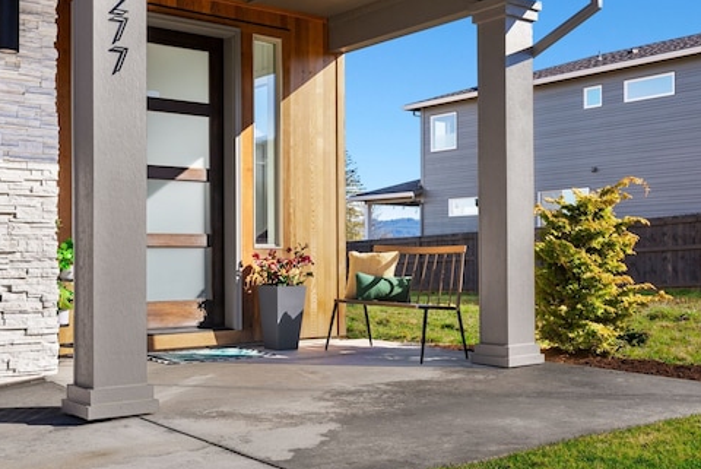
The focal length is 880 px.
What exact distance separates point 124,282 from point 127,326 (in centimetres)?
21

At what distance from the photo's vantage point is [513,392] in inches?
191

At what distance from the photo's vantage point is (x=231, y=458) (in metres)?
3.34

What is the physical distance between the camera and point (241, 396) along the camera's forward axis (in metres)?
4.70

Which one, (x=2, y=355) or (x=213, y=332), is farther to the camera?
(x=213, y=332)

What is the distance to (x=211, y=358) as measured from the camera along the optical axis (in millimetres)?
6238

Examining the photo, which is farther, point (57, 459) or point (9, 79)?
point (9, 79)

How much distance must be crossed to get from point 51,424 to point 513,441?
206 centimetres

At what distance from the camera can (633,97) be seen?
17.2 m

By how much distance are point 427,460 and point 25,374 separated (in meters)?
2.84

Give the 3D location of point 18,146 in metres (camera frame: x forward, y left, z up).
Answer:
(5.08, 1.92, 0.51)

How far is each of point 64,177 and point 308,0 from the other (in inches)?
95.6

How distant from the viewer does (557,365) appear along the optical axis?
589 centimetres

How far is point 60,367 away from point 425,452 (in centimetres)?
316

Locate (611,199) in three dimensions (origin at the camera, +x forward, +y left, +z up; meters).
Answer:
(6.59, -1.96, 0.26)

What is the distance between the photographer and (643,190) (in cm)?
1673

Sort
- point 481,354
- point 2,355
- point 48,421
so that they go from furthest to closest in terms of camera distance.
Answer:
1. point 481,354
2. point 2,355
3. point 48,421

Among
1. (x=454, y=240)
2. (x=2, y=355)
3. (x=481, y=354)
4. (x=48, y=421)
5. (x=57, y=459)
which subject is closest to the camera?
(x=57, y=459)

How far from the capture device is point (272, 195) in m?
7.36

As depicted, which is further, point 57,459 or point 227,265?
point 227,265

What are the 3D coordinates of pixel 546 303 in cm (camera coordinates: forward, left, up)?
(650, -145, -51)

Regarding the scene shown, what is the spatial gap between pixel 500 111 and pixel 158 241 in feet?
9.16

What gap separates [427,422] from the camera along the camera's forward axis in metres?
4.00
